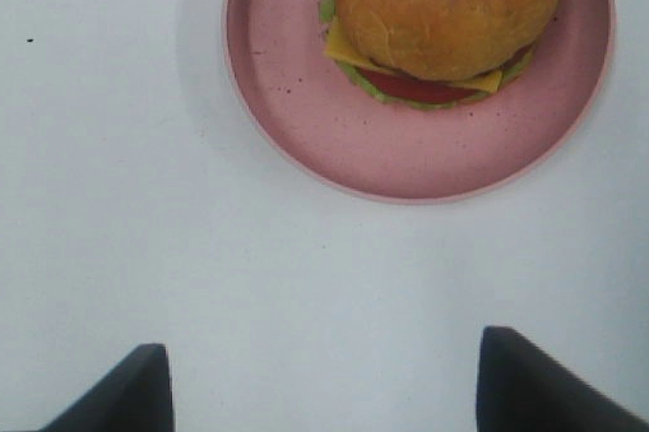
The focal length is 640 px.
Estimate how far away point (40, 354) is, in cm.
36.8
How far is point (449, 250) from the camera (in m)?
0.353
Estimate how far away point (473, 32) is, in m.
0.278
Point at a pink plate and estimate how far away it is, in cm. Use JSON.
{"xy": [385, 152], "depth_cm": 36.1}
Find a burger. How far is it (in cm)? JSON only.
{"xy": [434, 15], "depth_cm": 27.6}
